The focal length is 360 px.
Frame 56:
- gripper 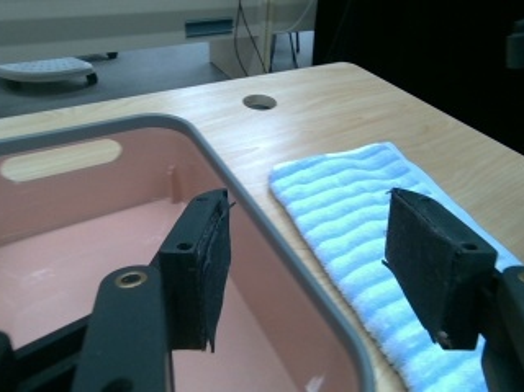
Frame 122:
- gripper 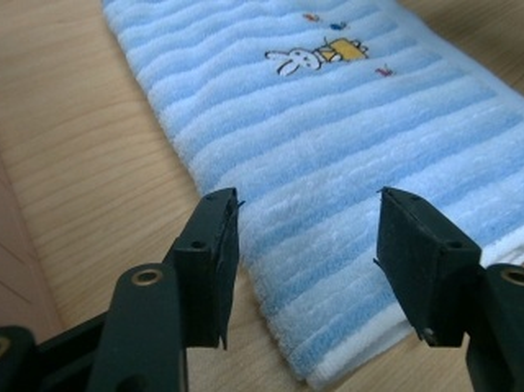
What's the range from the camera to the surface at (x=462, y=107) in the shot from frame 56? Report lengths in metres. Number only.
1.094
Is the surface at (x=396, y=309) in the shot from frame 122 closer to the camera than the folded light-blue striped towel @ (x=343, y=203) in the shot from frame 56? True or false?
True.
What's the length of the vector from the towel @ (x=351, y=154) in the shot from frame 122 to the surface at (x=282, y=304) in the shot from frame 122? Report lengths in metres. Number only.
0.068
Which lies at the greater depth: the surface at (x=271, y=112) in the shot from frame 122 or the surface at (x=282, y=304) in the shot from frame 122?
surface at (x=271, y=112) in the shot from frame 122
